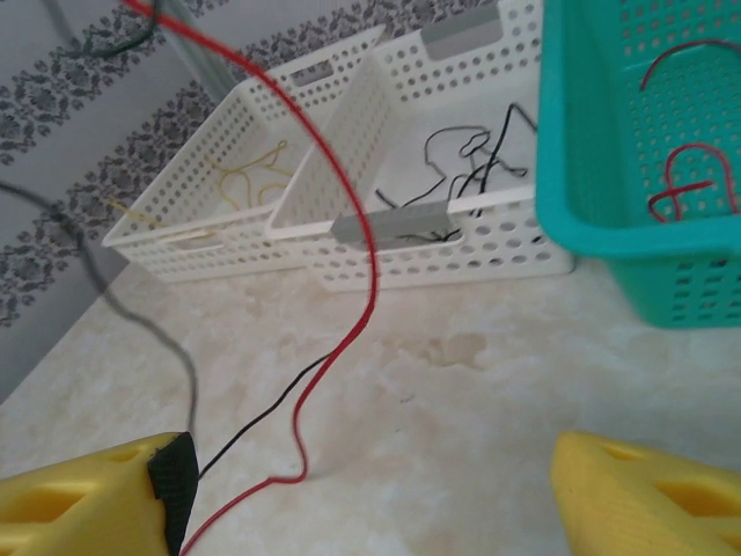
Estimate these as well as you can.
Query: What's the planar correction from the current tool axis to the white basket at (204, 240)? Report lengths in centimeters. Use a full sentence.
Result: To center the white basket at (204, 240) on the tool axis, the gripper moves 15.4cm to the left and 7.6cm down.
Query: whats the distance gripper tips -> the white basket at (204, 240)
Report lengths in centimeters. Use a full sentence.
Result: Measured from the fingertips, the white basket at (204, 240) is 37.2cm away.
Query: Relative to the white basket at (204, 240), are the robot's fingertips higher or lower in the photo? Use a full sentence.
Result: In the photo, the robot's fingertips appear lower than the white basket at (204, 240).
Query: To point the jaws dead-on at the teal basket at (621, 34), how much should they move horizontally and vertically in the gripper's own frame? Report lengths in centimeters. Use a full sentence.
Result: The sideways and vertical offset from the gripper's axis to the teal basket at (621, 34) is 21.5cm to the right and 9.6cm up.
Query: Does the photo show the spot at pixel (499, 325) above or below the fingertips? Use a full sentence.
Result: The spot at pixel (499, 325) appears above the fingertips in the photo.
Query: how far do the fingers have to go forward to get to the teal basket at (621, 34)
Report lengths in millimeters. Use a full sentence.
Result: The teal basket at (621, 34) lies ahead of the gripper tips, along the gripper axis, by 371mm.
